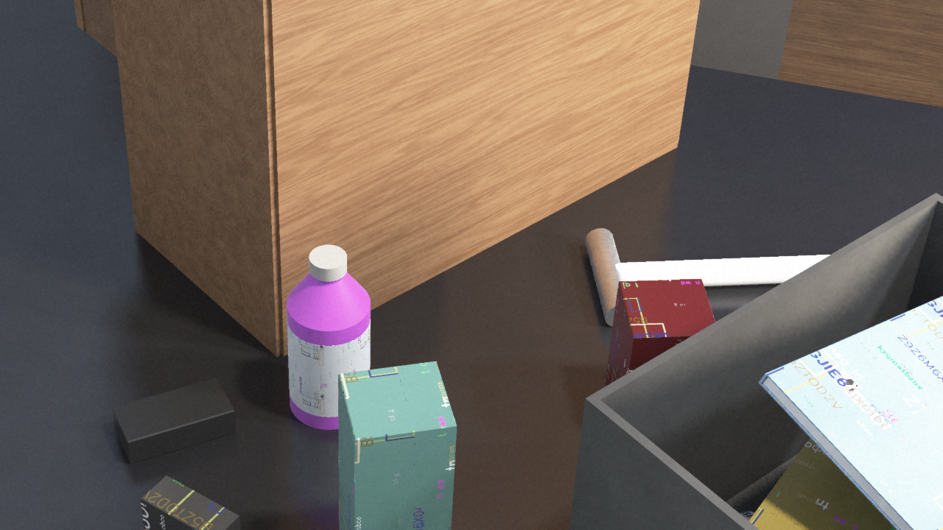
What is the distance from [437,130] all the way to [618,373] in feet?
0.861

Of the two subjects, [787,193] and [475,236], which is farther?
[787,193]

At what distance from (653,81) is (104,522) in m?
0.684

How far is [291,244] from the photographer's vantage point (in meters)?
1.412

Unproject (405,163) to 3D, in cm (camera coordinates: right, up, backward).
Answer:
(-5.7, 8.7, -146.0)

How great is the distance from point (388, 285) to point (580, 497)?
39.3 cm

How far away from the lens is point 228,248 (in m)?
1.469

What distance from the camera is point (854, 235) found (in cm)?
165.1

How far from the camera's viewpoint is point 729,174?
171.9cm

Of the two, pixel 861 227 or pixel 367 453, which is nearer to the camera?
pixel 367 453

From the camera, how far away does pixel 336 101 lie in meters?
1.358

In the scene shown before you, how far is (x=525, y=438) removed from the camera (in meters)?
1.421

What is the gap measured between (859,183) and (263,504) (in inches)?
28.35

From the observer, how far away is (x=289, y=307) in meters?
1.363

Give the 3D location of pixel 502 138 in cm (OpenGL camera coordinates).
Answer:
(2.8, 11.5, -153.6)

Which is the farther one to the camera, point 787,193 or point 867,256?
point 787,193

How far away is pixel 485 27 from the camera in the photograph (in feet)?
4.717
